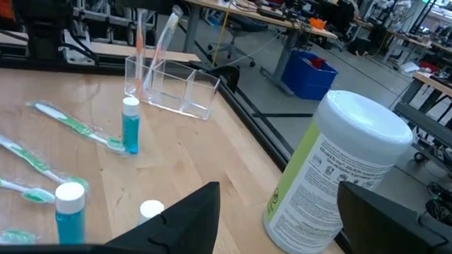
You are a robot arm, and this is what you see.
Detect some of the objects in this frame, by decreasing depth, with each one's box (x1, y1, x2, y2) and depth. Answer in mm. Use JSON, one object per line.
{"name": "blue plastic bin", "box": [281, 51, 338, 100], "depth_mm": 3057}
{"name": "office chair", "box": [208, 15, 268, 67], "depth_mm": 2948}
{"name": "clear plastic organizer", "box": [125, 56, 220, 120], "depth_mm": 540}
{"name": "wrapped green toothbrush", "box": [28, 101, 125, 154], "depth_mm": 412}
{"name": "small blue liquid bottle", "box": [122, 97, 140, 155], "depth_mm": 382}
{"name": "small blue liquid bottle", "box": [55, 182, 86, 244], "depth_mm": 241}

